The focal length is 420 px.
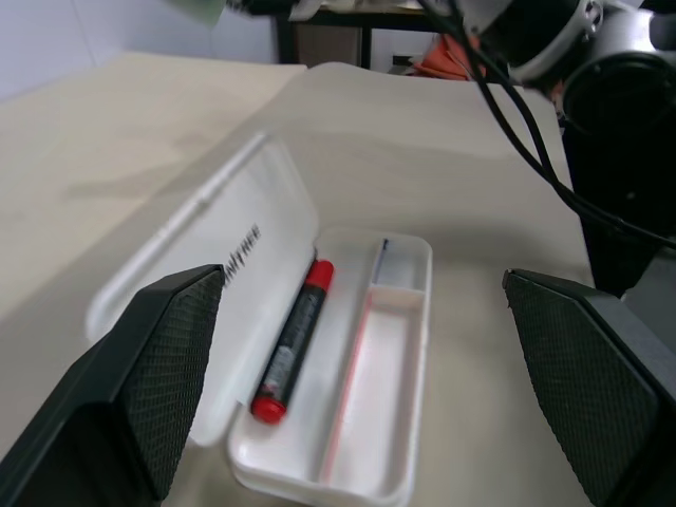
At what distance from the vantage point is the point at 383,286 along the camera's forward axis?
0.967 ft

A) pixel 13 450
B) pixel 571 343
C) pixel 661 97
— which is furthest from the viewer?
pixel 661 97

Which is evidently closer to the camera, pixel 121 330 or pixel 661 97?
pixel 121 330

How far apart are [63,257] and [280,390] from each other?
25.6 cm

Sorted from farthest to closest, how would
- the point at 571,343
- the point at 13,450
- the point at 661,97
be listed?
the point at 661,97 > the point at 571,343 > the point at 13,450

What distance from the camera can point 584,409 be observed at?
0.07m

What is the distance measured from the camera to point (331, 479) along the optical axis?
8.20 inches

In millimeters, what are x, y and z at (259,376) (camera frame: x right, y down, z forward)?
(-46, 72, 244)

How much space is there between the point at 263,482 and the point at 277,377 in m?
0.05

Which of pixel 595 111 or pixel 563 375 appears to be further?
pixel 595 111

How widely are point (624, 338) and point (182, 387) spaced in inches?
2.95

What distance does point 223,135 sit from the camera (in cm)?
54.1

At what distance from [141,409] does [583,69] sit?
0.949ft

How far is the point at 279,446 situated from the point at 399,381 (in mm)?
79

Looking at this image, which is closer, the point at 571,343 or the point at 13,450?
the point at 13,450

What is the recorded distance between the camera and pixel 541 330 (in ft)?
0.28

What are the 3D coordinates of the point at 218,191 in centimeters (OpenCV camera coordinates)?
(-6.3, -3.3, 22.0)

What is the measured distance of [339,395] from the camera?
0.802 feet

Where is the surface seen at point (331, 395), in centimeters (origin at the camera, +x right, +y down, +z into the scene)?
(-0.4, 8.4, 24.5)

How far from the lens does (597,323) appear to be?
6.9 centimetres

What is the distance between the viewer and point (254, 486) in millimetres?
206

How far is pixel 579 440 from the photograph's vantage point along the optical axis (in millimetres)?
71

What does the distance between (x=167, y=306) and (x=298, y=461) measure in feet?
0.57
